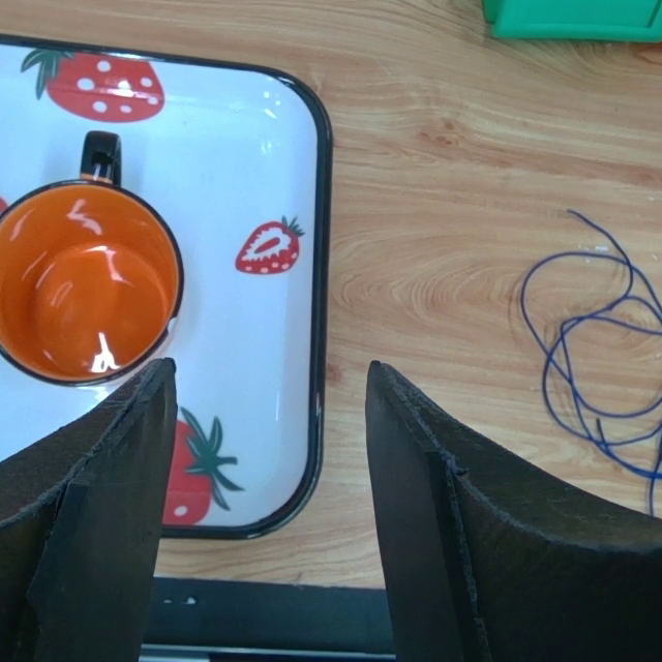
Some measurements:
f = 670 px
**If this photo were printed on thin paper, held up to a light and viewed from the back, on which side would the orange mug be: right or left?
1) right
2) left**
1) right

**Hit the orange mug from its right side, as seen in the image: would it move toward the picture's middle?
1) no
2) yes**
1) no

